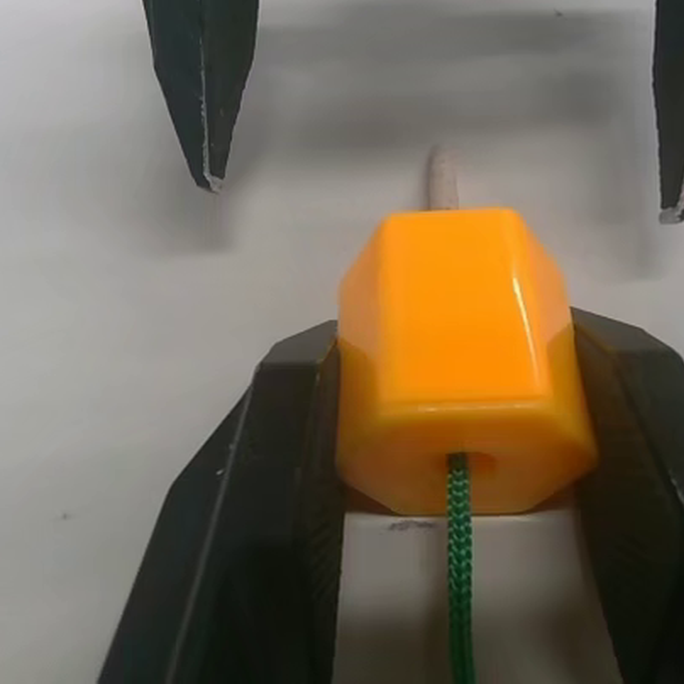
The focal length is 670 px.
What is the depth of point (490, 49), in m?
0.15
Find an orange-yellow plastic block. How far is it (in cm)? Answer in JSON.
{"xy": [456, 344], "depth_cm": 7.6}
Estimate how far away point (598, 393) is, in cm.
7.6
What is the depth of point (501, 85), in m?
0.14
